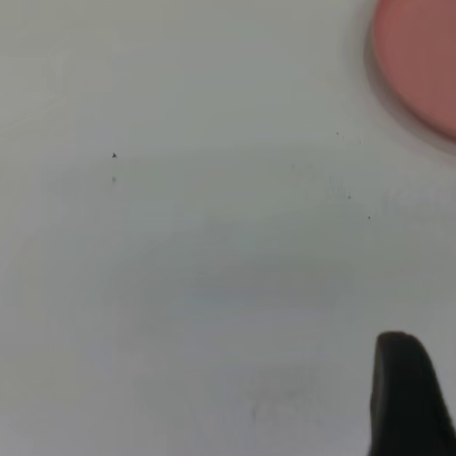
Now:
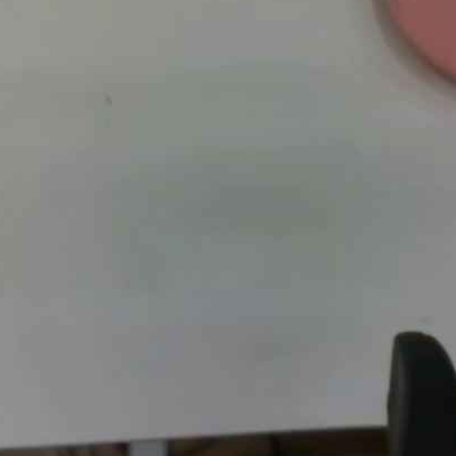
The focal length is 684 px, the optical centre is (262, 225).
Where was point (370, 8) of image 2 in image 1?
[353, 63]
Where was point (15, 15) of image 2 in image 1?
[20, 73]
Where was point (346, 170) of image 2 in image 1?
[334, 212]
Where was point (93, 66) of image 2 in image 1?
[93, 119]
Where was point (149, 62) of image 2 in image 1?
[146, 114]
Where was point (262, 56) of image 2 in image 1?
[253, 108]
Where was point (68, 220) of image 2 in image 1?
[67, 262]
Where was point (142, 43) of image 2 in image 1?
[140, 97]
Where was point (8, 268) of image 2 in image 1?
[8, 309]
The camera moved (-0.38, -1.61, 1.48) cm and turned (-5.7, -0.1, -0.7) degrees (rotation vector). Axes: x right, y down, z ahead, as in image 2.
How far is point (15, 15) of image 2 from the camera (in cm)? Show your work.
In image 1: (20, 73)
Lens distortion: small
With the camera's turn undone = (20, 73) rotated by (5.7, 0.1, 0.7) degrees = (17, -3)
Shift in y = -3 − 15 = -18 px
Pixels from centre = -3 − 225 = -228 px
Depth = (focal length × move down − pixels from centre × move ahead) / shift = (684 × (-1.61) − (-228) × 1.48) / (-18) = (-1101.24 − (-337.44)) / (-18) = -763.8 / (-18) = 42.4 cm
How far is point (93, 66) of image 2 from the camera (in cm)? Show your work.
In image 1: (93, 119)
Lens distortion: small
With the camera's turn undone = (93, 119) rotated by (5.7, 0.1, 0.7) degrees = (93, 46)
Shift in y = 46 − 66 = -20 px
Pixels from centre = 46 − 225 = -179 px
Depth = (focal length × move down − pixels from centre × move ahead) / shift = (684 × (-1.61) − (-179) × 1.48) / (-20) = (-1101.24 − (-264.92)) / (-20) = -836.32 / (-20) = 41.8 cm
